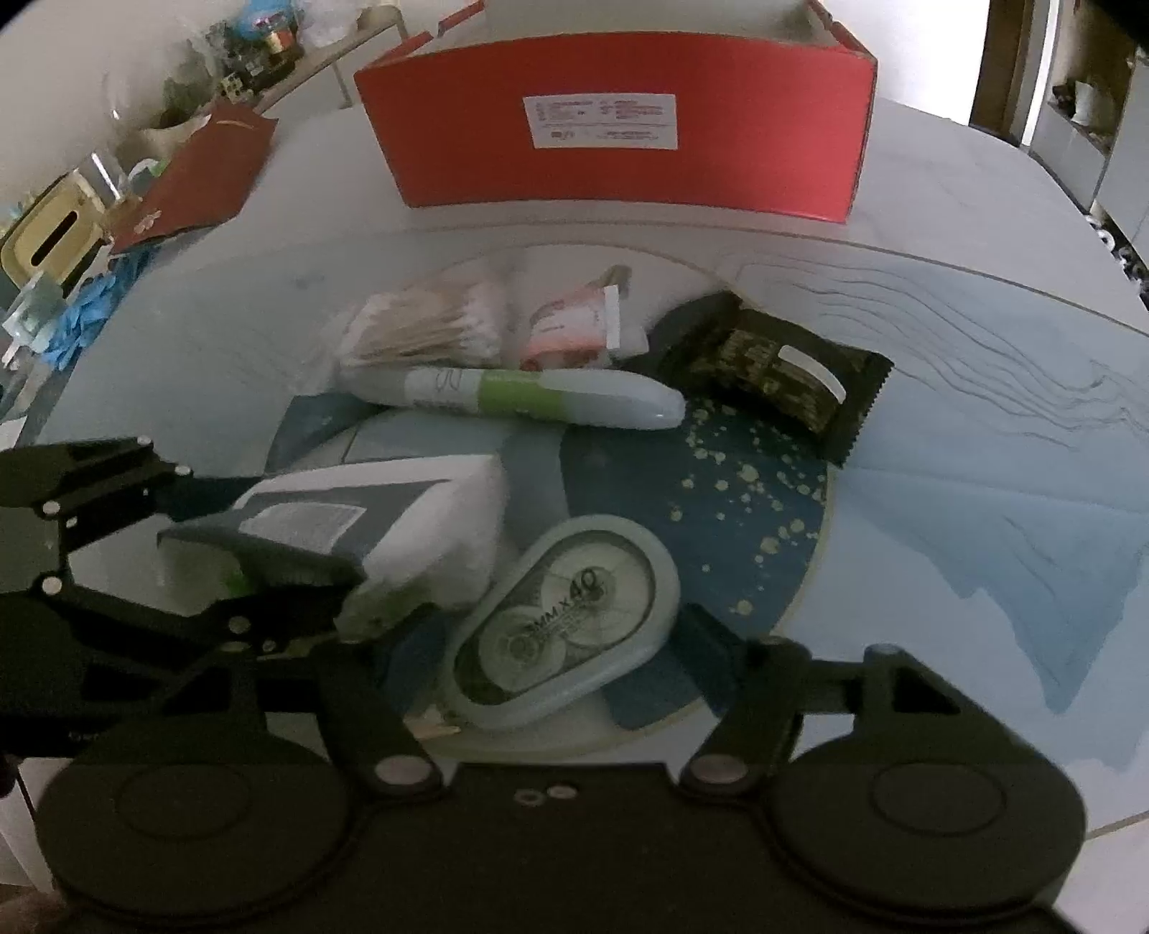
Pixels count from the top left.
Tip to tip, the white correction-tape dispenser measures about 2.8 inches.
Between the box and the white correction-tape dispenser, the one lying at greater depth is the box.
